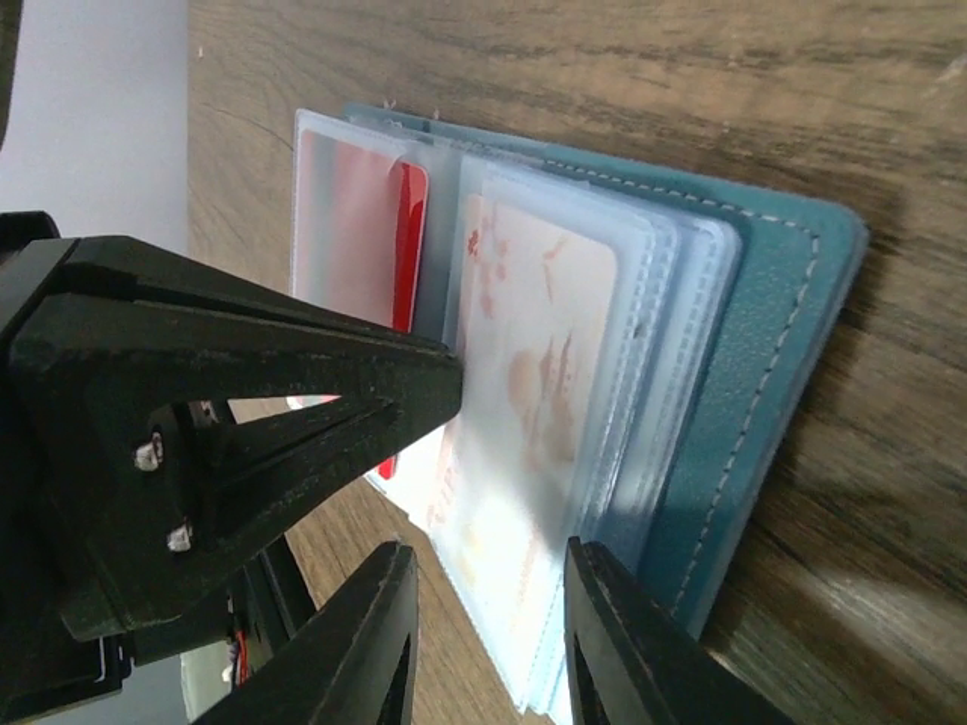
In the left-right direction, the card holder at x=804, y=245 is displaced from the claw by 0.037 meters right.
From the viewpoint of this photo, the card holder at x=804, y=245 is 0.070 meters away.
